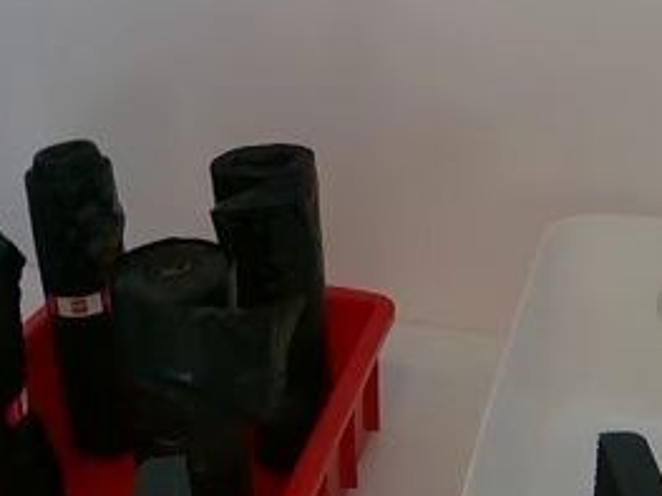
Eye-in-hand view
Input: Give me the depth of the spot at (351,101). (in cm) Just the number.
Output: 58.1
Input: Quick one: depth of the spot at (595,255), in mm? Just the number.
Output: 496
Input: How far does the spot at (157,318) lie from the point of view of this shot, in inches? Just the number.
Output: 13.4
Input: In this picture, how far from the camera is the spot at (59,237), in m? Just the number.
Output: 0.460
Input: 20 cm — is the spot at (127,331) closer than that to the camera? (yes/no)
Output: no
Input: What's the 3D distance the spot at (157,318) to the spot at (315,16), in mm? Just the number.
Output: 278
